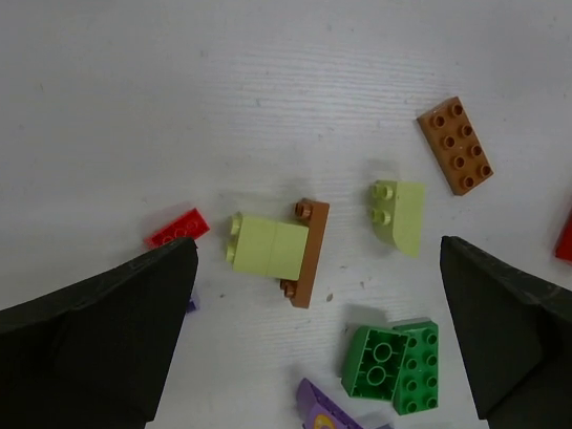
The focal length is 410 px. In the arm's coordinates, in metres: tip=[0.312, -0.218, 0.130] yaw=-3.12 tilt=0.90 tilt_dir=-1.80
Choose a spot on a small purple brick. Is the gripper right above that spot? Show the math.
Small purple brick: at (324, 420)
Going straight down, the gripper lands at: (276, 225)
Error right in the picture ≈ 0.028 m
Error up in the picture ≈ -0.122 m
Picture right, in the arm's axes = (cos(yaw), sin(yaw)) = (cos(-3.12), sin(-3.12)) = (-1.000, -0.022)
Picture up, in the arm's axes = (-sin(yaw), cos(yaw)) = (0.022, -1.000)
Move = error right × picture right + error up × picture up = 0.028 × (-1.000, -0.022) + (-0.122) × (0.022, -1.000) = (-0.031, 0.121) m
Goal = tip + move = (0.312, -0.218) + (-0.031, 0.121) = (0.281, -0.097) m
Distance to move = √((-0.031)² + 0.121²) = 0.125 m
Lined up (within 0.02 m)? 0.125 ≥ 0.02, so no
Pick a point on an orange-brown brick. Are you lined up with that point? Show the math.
Orange-brown brick: at (448, 131)
Going straight down, the gripper lands at: (276, 225)
Error right in the picture ≈ 0.122 m
Error up in the picture ≈ 0.058 m
Picture right, in the arm's axes = (cos(yaw), sin(yaw)) = (cos(-3.12), sin(-3.12)) = (-1.000, -0.022)
Picture up, in the arm's axes = (-sin(yaw), cos(yaw)) = (0.022, -1.000)
Move = error right × picture right + error up × picture up = 0.122 × (-1.000, -0.022) + 0.058 × (0.022, -1.000) = (-0.121, -0.061) m
Goal = tip + move = (0.312, -0.218) + (-0.121, -0.061) = (0.191, -0.279) m
Distance to move = √((-0.121)² + (-0.061)²) = 0.136 m
Lined up (within 0.02 m)? 0.136 ≥ 0.02, so no
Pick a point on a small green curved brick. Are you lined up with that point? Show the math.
Small green curved brick: at (397, 210)
Going straight down, the gripper lands at: (276, 225)
Error right in the picture ≈ 0.074 m
Error up in the picture ≈ 0.006 m
Picture right, in the arm's axes = (cos(yaw), sin(yaw)) = (cos(-3.12), sin(-3.12)) = (-1.000, -0.022)
Picture up, in the arm's axes = (-sin(yaw), cos(yaw)) = (0.022, -1.000)
Move = error right × picture right + error up × picture up = 0.074 × (-1.000, -0.022) + 0.006 × (0.022, -1.000) = (-0.074, -0.008) m
Goal = tip + move = (0.312, -0.218) + (-0.074, -0.008) = (0.238, -0.226) m
Distance to move = √((-0.074)² + (-0.008)²) = 0.074 m
Lined up (within 0.02 m)? 0.074 ≥ 0.02, so no
